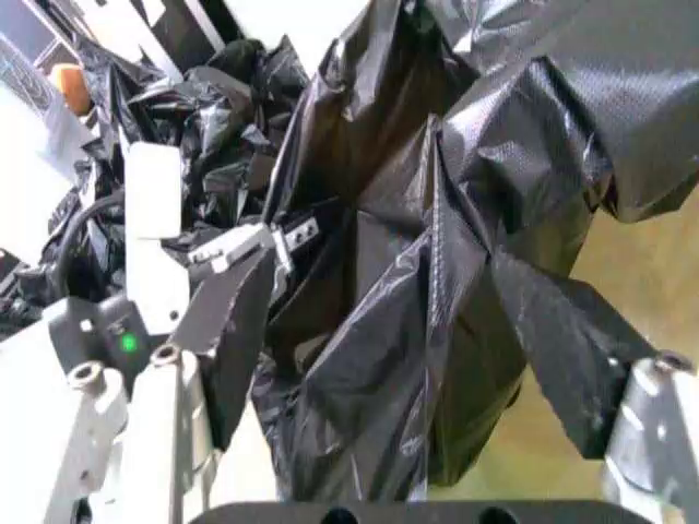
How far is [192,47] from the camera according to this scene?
0.97m

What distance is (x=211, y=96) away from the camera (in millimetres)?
674

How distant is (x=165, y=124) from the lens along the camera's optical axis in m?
0.75

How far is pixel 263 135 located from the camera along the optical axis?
743mm

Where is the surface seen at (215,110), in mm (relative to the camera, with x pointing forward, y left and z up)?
(662, 243, 213)

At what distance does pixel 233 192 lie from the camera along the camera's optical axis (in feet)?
2.48

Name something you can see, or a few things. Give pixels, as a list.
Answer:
- bag (437, 284)

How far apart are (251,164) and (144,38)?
432 millimetres

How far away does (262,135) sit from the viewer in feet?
2.43

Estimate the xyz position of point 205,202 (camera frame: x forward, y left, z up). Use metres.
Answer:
(0.753, 0.298, 0.096)

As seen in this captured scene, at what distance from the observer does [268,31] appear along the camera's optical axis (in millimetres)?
949

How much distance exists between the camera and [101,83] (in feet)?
2.61
